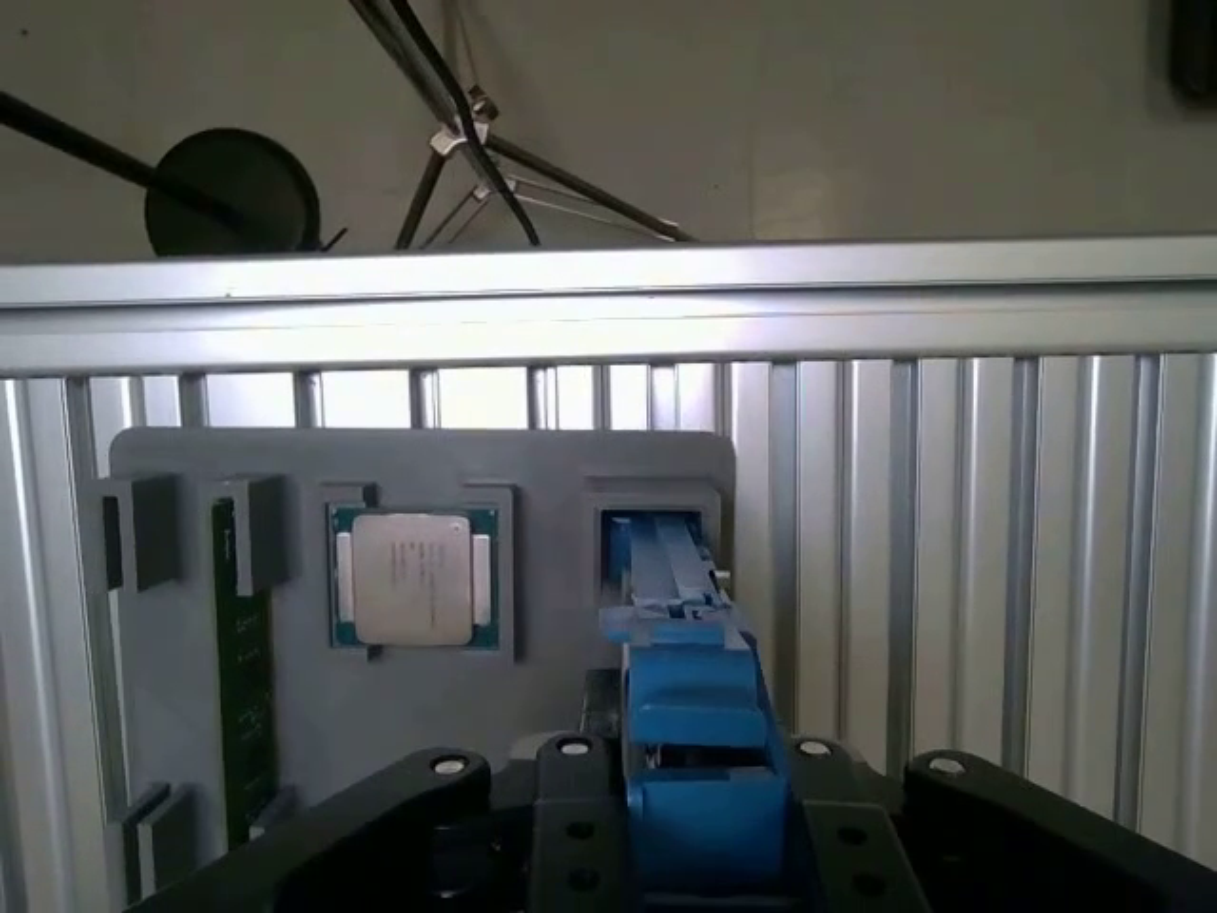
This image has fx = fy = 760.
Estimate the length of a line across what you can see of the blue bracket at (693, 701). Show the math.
True span ≈ 2.2 cm
Edges: (626, 711), (766, 691)
Span in the image = √((766 − 626)² + (711 − 691)²) = 141 px
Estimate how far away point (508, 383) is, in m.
0.250
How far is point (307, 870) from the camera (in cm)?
8.4
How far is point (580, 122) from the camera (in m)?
1.022
